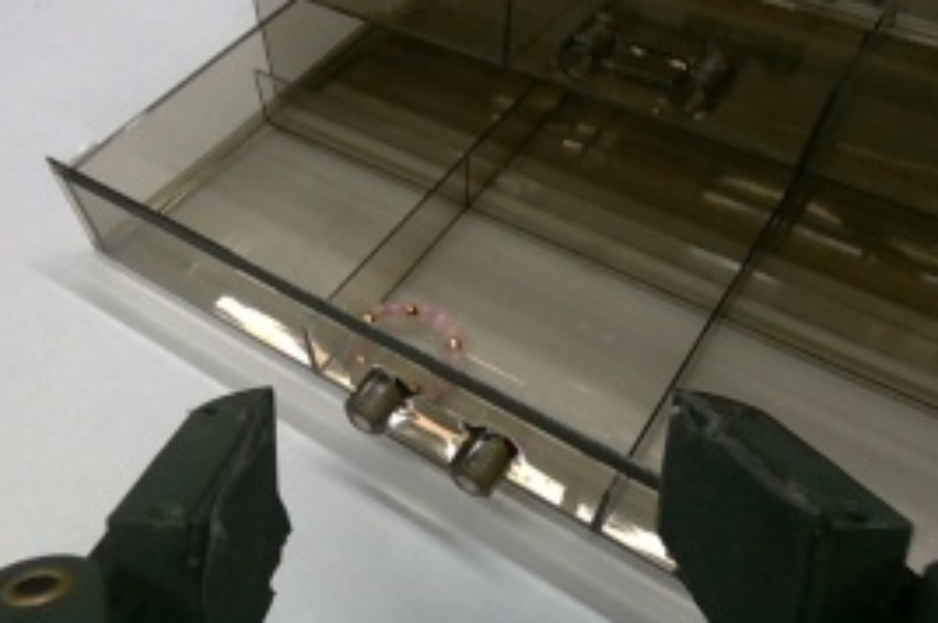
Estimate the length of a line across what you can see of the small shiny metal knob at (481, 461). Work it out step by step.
True size ~ 1.2 cm
Endpoints: (463, 489), (498, 436)
Size in pixels = sqrt((498 - 463)**2 + (489 - 436)**2) = 64 px
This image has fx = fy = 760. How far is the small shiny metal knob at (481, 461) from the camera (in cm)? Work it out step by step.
Distance from the camera = focal length * true size / size in pixels = 760 * 1.2 / 64 = 14.2 cm
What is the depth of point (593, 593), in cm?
14.7
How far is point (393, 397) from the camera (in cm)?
15.1
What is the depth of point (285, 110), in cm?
23.6
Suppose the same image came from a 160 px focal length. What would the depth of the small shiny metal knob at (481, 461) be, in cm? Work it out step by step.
Distance from the camera = focal length * true size / size in pixels = 160 * 1.2 / 64 = 3.0 cm
